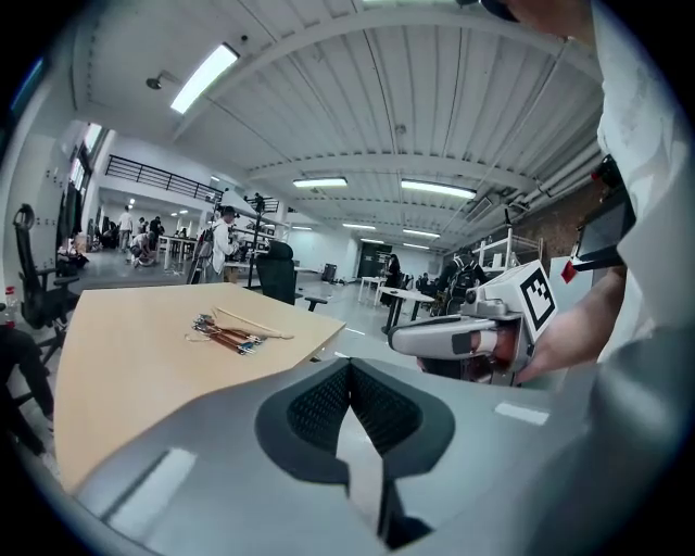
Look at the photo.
Find the distance between the spot at (485, 227) and the camera. Say it as you would aloud.
Three hundred thirty-eight centimetres.
Give me the direct distance from the spot at (260, 188) to the spot at (327, 218). Say it as you would aloud.
Two hundred eight centimetres.
Tell me by how much the spot at (295, 150) is farther from the camera than the spot at (303, 321). Say it as you would aloud.
One hundred sixty-four centimetres.
I'm trying to figure out if the spot at (260, 188) or the spot at (327, 218) is closer to the camera. Which?
The spot at (260, 188).
camera to the spot at (458, 276) distance pls
Say it as you would aloud.
One hundred seventy-three centimetres.
Along the viewing direction, how far away is the spot at (234, 325)? Say it as you would aloud.
Fifty-four centimetres.
How far off is the spot at (485, 227) from the spot at (295, 150)? Say it as you would aloud.
Four hundred sixty-three centimetres.
